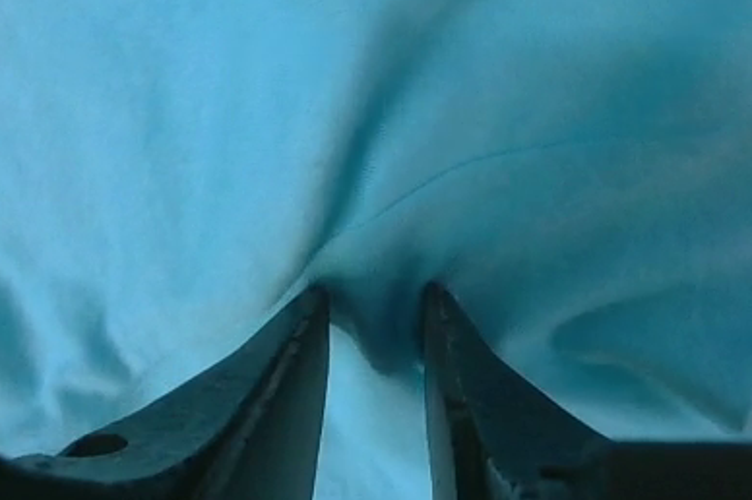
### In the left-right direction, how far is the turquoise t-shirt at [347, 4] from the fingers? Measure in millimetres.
Left by 3 mm.

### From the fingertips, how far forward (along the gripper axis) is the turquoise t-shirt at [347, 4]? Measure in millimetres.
19 mm.

